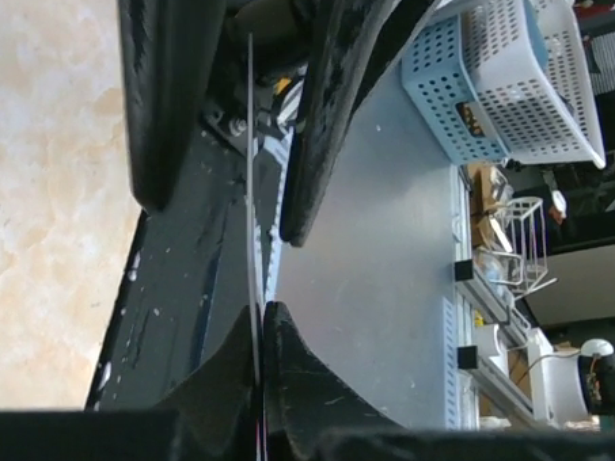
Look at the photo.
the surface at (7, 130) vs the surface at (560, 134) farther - the surface at (560, 134)
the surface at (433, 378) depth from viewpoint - 67 centimeters
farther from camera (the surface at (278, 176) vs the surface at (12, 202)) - the surface at (278, 176)
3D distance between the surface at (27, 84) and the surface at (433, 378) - 53 centimeters
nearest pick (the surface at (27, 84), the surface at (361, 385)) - the surface at (27, 84)
